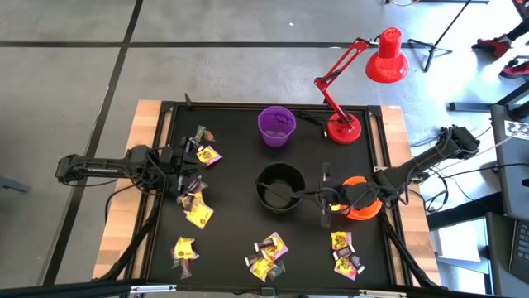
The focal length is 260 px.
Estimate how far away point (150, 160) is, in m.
0.807
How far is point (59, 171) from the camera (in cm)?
86.8
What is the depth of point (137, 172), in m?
0.830
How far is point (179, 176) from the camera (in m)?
0.834
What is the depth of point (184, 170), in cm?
81.9
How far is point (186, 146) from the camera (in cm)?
87.6
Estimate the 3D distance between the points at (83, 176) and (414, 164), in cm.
104.6
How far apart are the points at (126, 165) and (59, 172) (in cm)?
22.4
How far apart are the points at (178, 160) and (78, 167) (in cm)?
31.4
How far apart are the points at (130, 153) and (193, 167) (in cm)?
19.2
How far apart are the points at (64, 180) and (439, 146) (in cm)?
114.6
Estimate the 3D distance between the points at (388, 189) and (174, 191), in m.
0.604
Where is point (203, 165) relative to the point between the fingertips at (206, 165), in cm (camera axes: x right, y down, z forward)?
-0.7, 0.2, -0.6
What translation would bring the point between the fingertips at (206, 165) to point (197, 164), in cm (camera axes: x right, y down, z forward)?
-3.0, -0.2, 0.5
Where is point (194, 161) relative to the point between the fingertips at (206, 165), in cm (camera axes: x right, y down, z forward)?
-3.7, -1.0, 0.1
